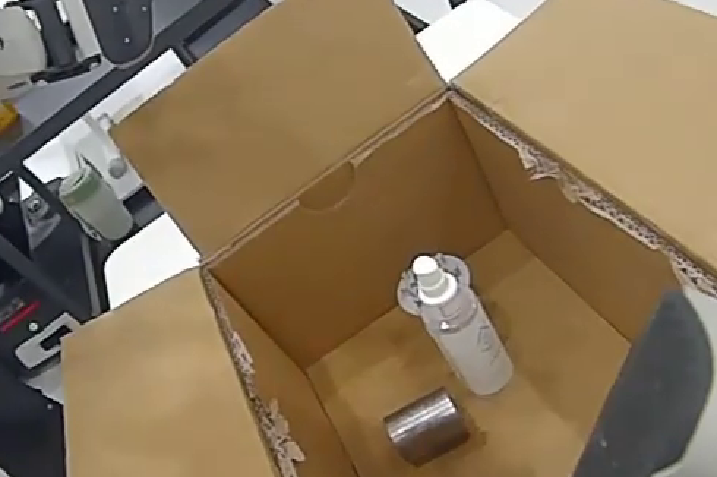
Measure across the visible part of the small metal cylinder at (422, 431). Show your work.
Real size ≈ 5.5 cm
Edges: (392, 447), (462, 410)
Size in the image = sqrt((462 - 392)^2 + (447 - 410)^2) = 79 px
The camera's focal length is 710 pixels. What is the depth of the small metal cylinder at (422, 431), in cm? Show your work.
Depth = focal length * real size / size in the image = 710 * 5.5 / 79 = 49.4 cm
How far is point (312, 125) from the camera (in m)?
0.52
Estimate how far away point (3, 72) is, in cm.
39.0
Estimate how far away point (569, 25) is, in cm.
47.0
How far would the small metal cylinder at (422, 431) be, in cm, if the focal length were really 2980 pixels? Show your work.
Depth = focal length * real size / size in the image = 2980 * 5.5 / 79 = 207.5 cm
